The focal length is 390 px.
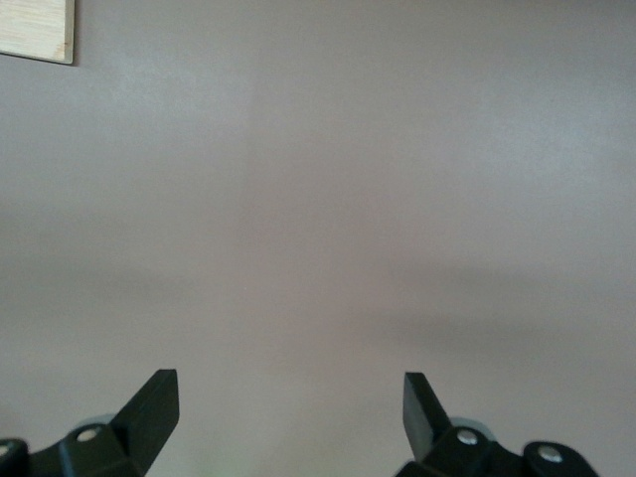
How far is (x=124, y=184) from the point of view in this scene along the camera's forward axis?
0.523 m

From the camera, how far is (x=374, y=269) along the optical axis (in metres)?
0.542

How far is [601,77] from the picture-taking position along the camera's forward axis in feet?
1.591

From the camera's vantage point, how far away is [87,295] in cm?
55.6

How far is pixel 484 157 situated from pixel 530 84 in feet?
0.344

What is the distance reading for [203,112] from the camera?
50.2cm

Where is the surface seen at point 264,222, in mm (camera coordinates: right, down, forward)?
(-77, -25, 530)

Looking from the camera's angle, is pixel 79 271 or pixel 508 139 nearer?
pixel 508 139

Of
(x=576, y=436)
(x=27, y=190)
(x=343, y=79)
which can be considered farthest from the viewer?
(x=576, y=436)

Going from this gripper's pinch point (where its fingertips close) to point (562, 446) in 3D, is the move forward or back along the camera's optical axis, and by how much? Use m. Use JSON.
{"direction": "back", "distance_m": 0.065}

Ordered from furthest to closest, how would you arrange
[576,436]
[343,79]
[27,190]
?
[576,436] > [27,190] > [343,79]

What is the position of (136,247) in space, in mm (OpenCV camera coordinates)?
(-260, 11, 541)

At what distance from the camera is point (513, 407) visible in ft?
1.912

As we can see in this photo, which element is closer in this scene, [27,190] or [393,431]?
[27,190]

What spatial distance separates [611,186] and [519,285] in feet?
0.585

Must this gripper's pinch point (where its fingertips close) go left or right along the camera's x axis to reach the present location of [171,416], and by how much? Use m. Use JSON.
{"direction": "left", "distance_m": 0.045}

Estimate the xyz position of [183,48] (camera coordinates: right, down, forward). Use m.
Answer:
(-0.175, -0.244, 0.486)

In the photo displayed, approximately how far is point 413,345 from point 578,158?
13.36 inches

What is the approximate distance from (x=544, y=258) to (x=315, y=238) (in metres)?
0.321

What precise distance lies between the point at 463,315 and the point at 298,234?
0.265 m

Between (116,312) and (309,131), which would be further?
(116,312)

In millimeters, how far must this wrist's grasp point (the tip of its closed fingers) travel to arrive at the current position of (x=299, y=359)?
425

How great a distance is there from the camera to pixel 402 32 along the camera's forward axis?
1.568 feet

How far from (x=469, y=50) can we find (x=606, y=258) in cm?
34.5

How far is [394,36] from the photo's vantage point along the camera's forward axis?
18.87 inches

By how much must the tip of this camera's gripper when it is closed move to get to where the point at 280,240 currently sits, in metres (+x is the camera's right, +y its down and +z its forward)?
(-0.044, -0.058, 0.372)

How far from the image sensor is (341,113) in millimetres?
500
